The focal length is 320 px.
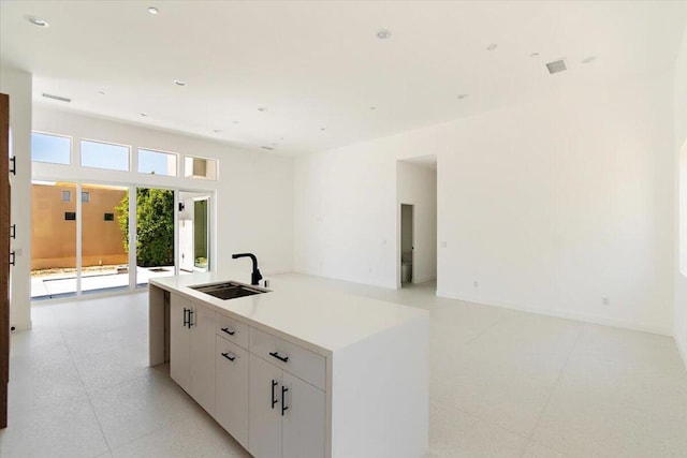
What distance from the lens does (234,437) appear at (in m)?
1.96

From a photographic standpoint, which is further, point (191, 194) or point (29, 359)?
point (191, 194)

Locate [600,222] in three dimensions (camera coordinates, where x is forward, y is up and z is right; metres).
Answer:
(4.67, 0.09, 3.79)

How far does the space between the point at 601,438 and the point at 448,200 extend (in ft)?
15.4

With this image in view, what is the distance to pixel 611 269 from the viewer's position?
4.59 m

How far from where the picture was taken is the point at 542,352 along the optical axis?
11.8ft

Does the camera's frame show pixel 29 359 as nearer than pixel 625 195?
Yes

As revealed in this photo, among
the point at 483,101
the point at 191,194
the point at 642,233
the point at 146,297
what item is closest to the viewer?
the point at 642,233

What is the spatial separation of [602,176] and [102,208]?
896 cm

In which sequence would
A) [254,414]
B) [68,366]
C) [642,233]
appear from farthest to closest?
[642,233], [68,366], [254,414]

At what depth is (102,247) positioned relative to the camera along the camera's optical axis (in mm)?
6516

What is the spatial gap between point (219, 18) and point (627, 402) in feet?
16.5

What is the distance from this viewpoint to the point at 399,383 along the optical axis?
5.65ft

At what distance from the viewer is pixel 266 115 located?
19.7 ft

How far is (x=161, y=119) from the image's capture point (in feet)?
20.5

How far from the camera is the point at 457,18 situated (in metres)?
3.16

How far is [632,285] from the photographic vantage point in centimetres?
441

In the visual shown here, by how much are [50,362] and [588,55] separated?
699cm

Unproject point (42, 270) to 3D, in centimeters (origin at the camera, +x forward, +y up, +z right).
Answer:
(602, -80, -573)

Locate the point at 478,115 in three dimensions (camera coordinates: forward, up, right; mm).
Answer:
(5926, 2130, 2522)

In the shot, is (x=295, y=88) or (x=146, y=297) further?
(x=146, y=297)

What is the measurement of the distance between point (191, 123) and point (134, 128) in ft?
4.31

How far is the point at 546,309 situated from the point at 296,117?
5545mm
